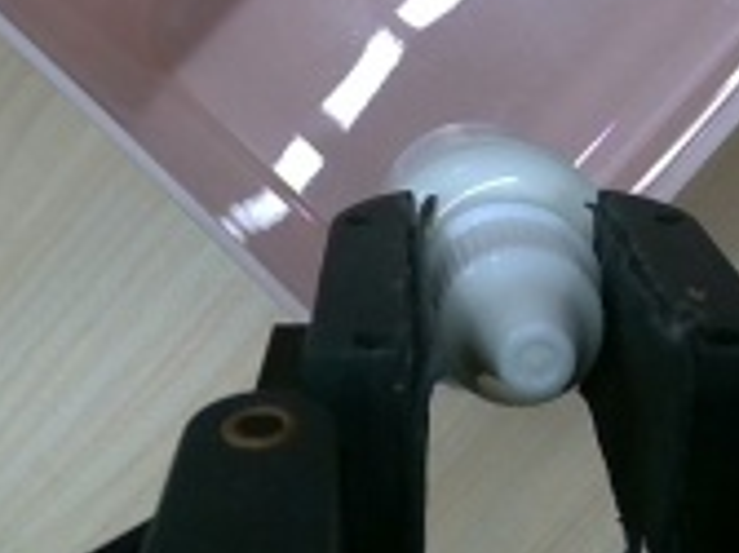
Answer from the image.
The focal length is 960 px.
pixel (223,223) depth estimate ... 171 millimetres.
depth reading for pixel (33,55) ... 169 millimetres.
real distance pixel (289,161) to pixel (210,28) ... 49 millimetres.
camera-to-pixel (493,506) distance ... 289 millimetres.
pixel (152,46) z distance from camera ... 298 millimetres.
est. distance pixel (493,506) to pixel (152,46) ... 174 millimetres.
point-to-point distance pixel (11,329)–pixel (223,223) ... 162 millimetres.
